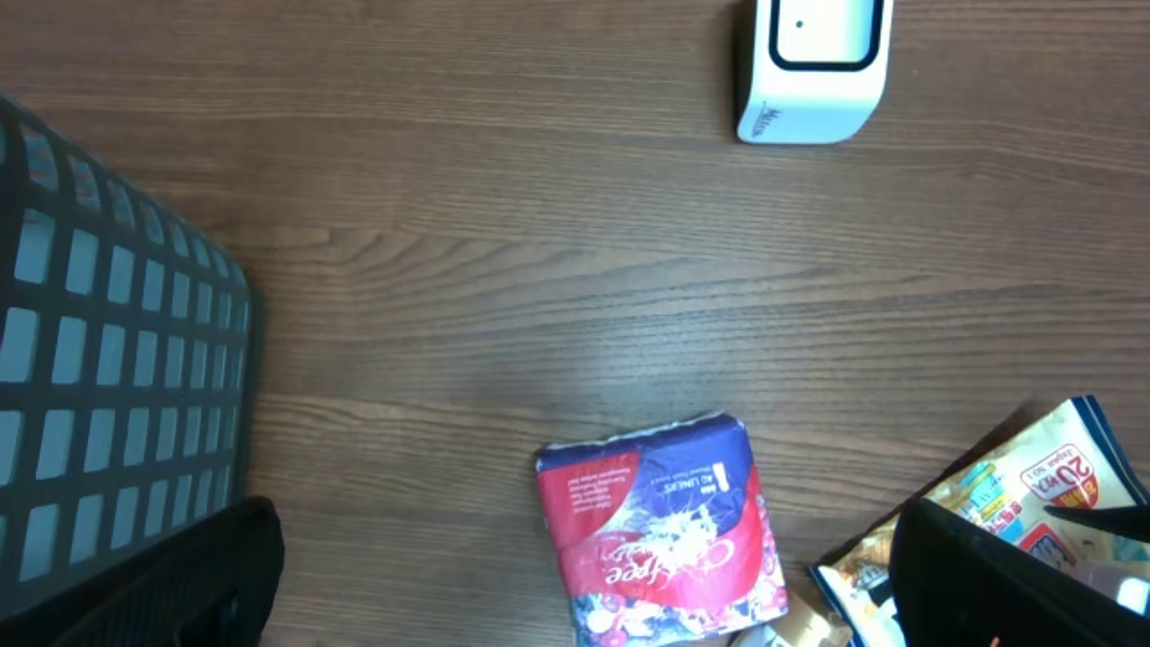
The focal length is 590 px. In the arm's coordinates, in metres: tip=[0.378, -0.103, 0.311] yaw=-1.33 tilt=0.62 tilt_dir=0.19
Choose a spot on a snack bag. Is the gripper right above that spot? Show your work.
Snack bag: at (653, 496)
Where the gripper would land: (560, 447)
Error right in the image ~ 0.056 m
Error up in the image ~ -0.028 m
Image right, in the arm's axes = (cos(yaw), sin(yaw)) = (cos(-1.33), sin(-1.33)) = (0.238, -0.971)
Image up, in the arm's axes = (-sin(yaw), cos(yaw)) = (0.971, 0.238)
Move = error right * image right + error up * image up = 0.056 * (0.238, -0.971) + (-0.028) * (0.971, 0.238) = (-0.014, -0.061) m
Goal = tip + move = (0.378, -0.103) + (-0.014, -0.061) = (0.364, -0.164) m
Distance to move = sqrt((-0.014)**2 + (-0.061)**2) = 0.063 m
Lined up (within 0.02 m)? 0.063 >= 0.02, so no
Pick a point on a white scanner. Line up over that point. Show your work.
White scanner: at (813, 44)
Where the gripper would land: (560, 447)
Error right in the image ~ 0.163 m
Error up in the image ~ 0.262 m
Image right, in the arm's axes = (cos(yaw), sin(yaw)) = (cos(-1.33), sin(-1.33)) = (0.238, -0.971)
Image up, in the arm's axes = (-sin(yaw), cos(yaw)) = (0.971, 0.238)
Move = error right * image right + error up * image up = 0.163 * (0.238, -0.971) + 0.262 * (0.971, 0.238) = (0.293, -0.096) m
Goal = tip + move = (0.378, -0.103) + (0.293, -0.096) = (0.671, -0.199) m
Distance to move = sqrt(0.293**2 + (-0.096)**2) = 0.308 m
Already lined up (within 0.02 m)? 0.308 >= 0.02, so no
